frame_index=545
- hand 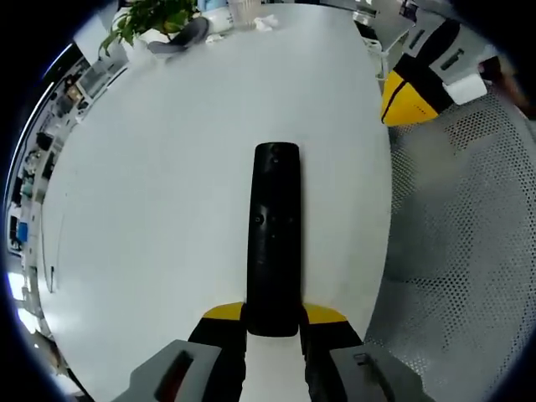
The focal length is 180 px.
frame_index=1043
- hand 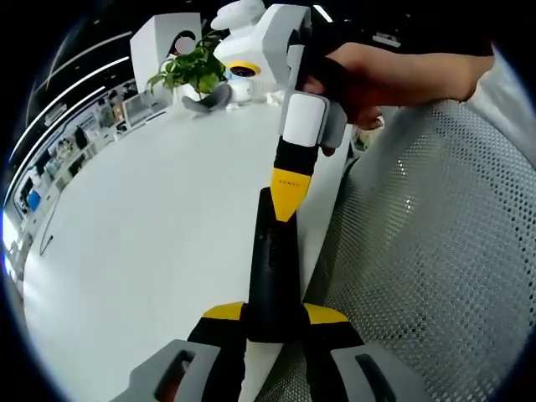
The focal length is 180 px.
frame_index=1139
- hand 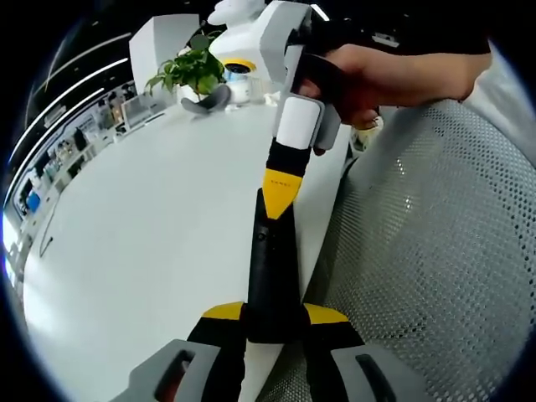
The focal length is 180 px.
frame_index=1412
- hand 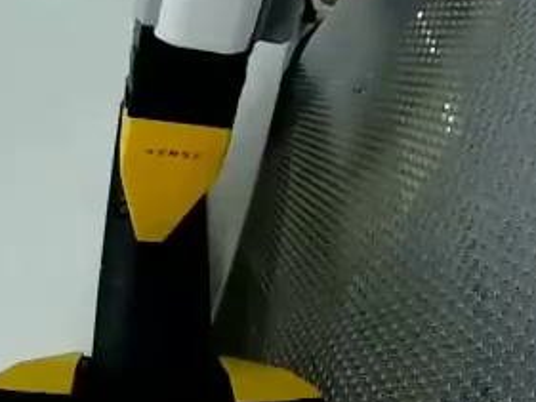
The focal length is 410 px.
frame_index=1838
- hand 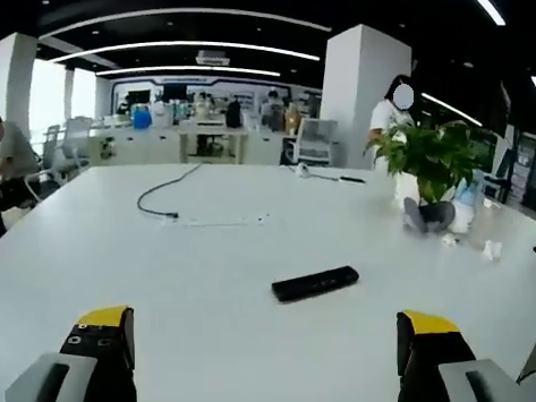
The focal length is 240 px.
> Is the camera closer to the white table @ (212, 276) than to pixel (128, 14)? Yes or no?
Yes
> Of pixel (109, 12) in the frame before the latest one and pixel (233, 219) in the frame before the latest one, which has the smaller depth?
Pixel (233, 219) in the frame before the latest one is closer.
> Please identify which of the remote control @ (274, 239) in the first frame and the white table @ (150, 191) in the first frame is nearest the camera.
The remote control is nearer the lens.
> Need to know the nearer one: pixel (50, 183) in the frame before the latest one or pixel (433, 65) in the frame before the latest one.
Closer: pixel (433, 65) in the frame before the latest one
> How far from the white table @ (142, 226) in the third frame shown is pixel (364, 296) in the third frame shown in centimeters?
Around 25.6 centimeters, point to point.
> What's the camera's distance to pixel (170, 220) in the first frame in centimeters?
I'd estimate 14.1 centimeters.
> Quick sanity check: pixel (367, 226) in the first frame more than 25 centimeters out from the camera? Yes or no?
No
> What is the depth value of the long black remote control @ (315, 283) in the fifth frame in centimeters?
The long black remote control @ (315, 283) in the fifth frame sits about 35.2 centimeters away.
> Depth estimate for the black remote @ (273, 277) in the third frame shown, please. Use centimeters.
Looks like 11.1 centimeters.
